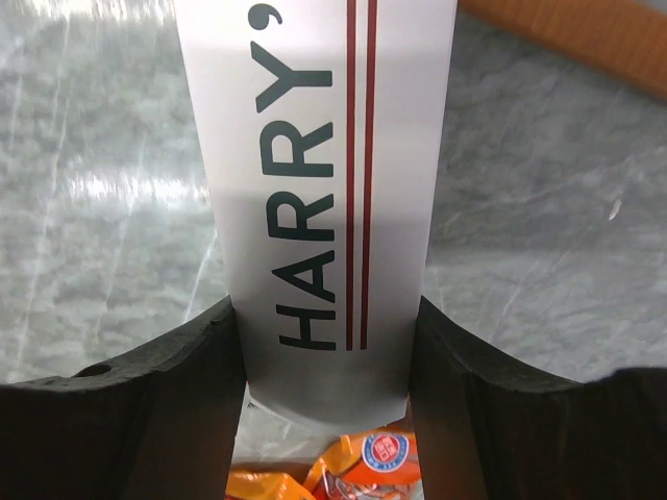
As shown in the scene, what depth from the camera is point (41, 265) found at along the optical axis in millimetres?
200

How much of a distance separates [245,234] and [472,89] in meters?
0.11

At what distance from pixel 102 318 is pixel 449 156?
7.52 inches

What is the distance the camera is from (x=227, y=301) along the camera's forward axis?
4.75 inches

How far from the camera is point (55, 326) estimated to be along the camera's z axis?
0.22 metres

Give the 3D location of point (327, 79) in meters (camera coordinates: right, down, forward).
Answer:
(-0.003, -0.033, 0.080)

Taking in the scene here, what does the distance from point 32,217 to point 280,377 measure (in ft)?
0.51

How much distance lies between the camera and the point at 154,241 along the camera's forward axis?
192 mm

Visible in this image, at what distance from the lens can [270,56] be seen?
80 millimetres

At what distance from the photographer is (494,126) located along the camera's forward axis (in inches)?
6.55

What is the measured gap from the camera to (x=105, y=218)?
0.616 feet

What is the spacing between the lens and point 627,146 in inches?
6.63

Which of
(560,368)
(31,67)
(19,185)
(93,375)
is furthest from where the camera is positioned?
(560,368)

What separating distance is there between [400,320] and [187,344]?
0.05m

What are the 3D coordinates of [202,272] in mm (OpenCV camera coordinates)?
(-68, 12, 199)

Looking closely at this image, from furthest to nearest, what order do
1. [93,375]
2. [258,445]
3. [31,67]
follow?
1. [31,67]
2. [258,445]
3. [93,375]

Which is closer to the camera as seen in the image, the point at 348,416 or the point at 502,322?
the point at 348,416

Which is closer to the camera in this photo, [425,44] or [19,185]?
[425,44]

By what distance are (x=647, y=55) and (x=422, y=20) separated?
0.10 m

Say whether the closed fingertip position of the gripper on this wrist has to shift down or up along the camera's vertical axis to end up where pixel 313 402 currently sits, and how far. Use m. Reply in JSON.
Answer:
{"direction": "down", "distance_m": 0.026}

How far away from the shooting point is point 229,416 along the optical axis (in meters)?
0.08

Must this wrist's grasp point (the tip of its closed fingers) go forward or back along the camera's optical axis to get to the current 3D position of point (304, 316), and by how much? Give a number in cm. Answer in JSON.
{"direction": "back", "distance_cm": 4.4}

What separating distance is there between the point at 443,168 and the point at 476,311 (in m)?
0.08

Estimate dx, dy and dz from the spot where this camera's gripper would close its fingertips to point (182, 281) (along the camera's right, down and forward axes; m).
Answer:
(-0.073, -0.002, 0.053)

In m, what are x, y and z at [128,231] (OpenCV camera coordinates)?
(-0.100, -0.008, 0.191)

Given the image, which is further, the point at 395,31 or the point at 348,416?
the point at 348,416

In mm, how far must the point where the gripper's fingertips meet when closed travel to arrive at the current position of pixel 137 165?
103
